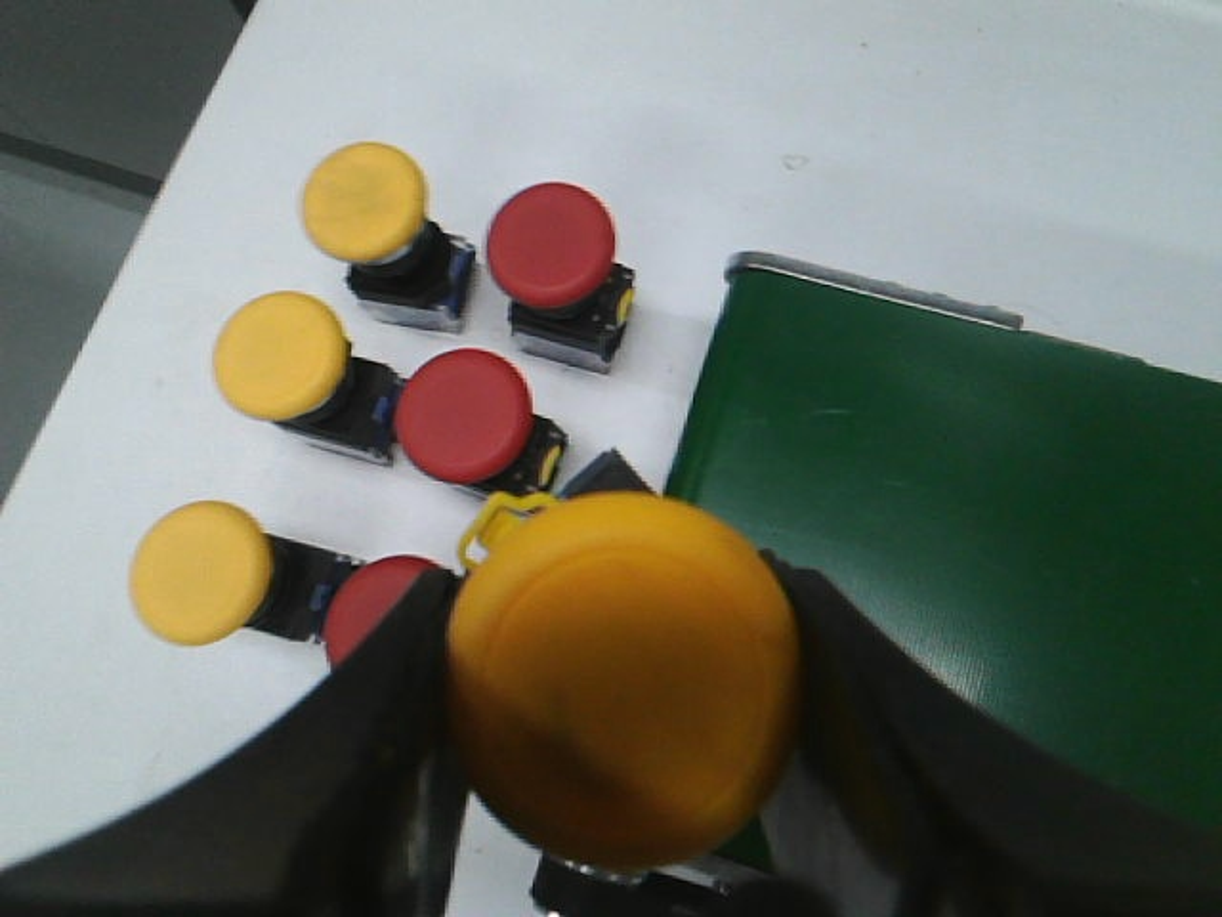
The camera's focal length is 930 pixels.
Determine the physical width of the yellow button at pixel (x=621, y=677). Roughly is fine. The yellow button at pixel (x=621, y=677): about 4 cm.
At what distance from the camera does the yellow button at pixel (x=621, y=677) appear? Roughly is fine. Its depth is about 10 cm.
